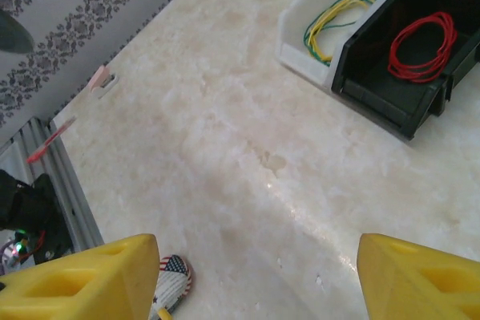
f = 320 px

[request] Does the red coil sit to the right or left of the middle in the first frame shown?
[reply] Right.
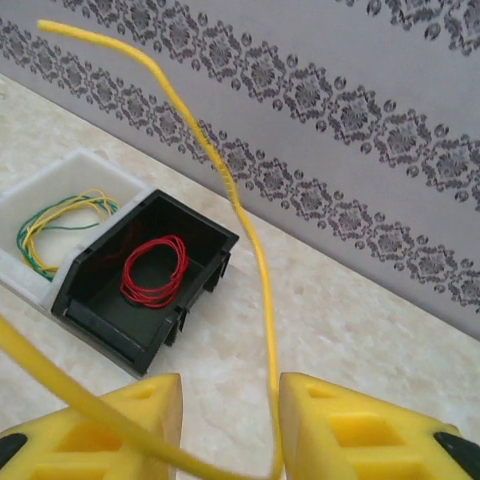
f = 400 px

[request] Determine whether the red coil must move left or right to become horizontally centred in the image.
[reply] Right.
